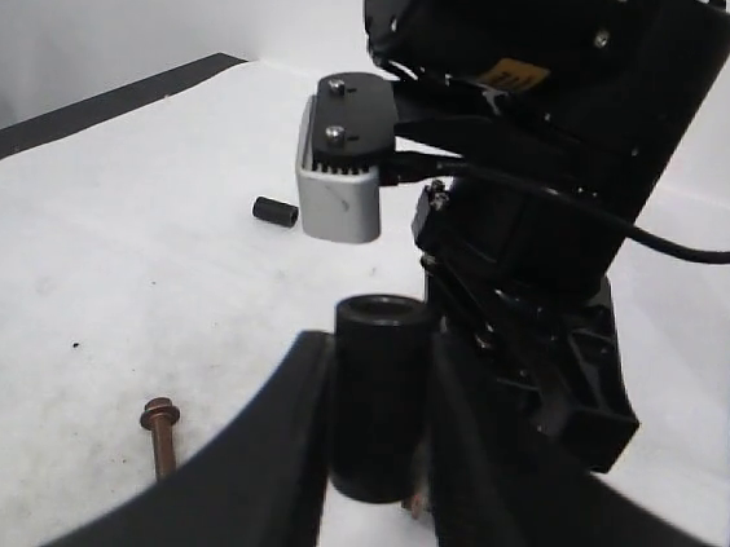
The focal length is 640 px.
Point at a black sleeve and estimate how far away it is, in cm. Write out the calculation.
Position in the image: (379, 432)
Edges: (373, 503), (388, 295)
Size in the image = sqrt((388 - 373)^2 + (503 - 295)^2) = 209 px
True size ≈ 3.5 cm
Distance = focal length * true size / size in the image = 640 * 3.5 / 209 = 10.7 cm
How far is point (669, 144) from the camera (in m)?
0.19
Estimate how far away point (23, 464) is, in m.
0.32
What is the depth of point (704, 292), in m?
0.50
